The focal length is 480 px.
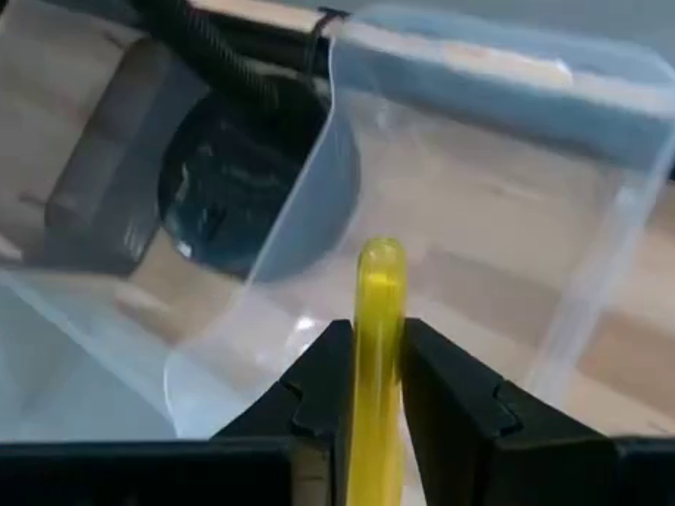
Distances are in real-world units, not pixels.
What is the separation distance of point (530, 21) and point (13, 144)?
1.408 ft

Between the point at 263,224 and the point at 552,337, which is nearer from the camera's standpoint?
the point at 552,337

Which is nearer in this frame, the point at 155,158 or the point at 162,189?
the point at 162,189

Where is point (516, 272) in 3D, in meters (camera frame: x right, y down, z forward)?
(0.088, 0.010, 0.233)

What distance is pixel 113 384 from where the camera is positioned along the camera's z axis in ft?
1.02

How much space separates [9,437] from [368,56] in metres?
0.34

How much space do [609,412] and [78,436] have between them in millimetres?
314

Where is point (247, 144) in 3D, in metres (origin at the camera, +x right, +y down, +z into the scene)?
(-0.053, -0.063, 0.279)

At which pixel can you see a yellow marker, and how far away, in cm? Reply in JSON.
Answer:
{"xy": [380, 358], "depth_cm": 9.9}

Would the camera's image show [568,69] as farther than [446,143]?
No

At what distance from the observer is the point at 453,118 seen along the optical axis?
10.24 inches

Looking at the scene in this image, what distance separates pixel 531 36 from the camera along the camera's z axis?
17.8 cm

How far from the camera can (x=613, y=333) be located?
0.21 meters

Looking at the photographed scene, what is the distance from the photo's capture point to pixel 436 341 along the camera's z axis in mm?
91

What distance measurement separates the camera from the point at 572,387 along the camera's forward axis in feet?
0.70

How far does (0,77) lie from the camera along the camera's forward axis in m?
0.46

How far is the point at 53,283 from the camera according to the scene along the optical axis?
29.9 centimetres

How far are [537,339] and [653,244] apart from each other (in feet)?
0.22
